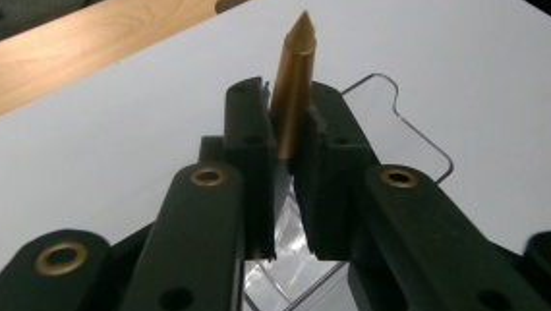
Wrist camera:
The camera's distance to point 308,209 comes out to 3.8 inches.
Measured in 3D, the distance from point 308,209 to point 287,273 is 6.4 inches.
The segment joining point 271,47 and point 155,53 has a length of 3.9 inches.
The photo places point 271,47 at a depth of 14.6 inches.
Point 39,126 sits 11.5 inches from the camera.
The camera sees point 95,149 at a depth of 11.4 inches.
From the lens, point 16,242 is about 9.6 inches away.
